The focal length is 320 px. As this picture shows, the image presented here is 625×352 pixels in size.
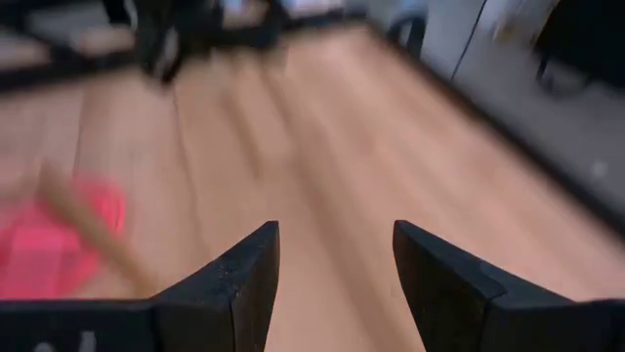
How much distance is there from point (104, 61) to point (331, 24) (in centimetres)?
41.9

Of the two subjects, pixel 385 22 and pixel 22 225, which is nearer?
pixel 22 225

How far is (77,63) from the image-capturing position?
516 millimetres

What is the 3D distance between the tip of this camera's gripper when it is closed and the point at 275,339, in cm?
19.3

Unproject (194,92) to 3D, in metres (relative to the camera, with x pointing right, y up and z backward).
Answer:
(-0.179, 0.133, -0.491)

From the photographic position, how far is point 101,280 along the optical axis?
29.4cm

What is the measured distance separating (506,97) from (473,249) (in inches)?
77.20

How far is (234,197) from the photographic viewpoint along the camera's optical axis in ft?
1.173

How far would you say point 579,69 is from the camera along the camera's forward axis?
6.289 feet

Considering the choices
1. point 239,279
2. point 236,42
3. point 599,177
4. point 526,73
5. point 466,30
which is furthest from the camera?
point 466,30

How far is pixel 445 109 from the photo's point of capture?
1.506 ft

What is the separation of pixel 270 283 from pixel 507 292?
57 mm

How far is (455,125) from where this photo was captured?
1.425 ft

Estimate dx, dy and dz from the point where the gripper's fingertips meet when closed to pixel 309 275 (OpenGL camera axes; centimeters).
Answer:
(-1.1, -7.3, -18.7)

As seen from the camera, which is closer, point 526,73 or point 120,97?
point 120,97

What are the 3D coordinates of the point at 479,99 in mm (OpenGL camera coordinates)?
(242, 112, -448)

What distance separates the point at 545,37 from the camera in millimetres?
1968

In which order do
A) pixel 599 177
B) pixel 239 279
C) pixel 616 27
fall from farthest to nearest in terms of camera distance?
1. pixel 616 27
2. pixel 599 177
3. pixel 239 279

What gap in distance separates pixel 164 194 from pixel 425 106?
37.3cm

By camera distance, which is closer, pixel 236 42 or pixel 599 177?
pixel 236 42

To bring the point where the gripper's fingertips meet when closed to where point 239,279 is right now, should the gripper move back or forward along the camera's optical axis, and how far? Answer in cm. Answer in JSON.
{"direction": "back", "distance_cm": 4.4}

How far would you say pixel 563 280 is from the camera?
28.9cm

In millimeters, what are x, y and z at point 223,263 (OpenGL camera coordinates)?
(-20, -20, -72)

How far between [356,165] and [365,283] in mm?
148

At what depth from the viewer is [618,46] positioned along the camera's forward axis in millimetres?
1739

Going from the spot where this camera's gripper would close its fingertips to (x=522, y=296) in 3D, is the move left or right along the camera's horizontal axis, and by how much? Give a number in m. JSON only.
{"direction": "right", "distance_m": 0.029}

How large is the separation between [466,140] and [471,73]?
195.6 centimetres
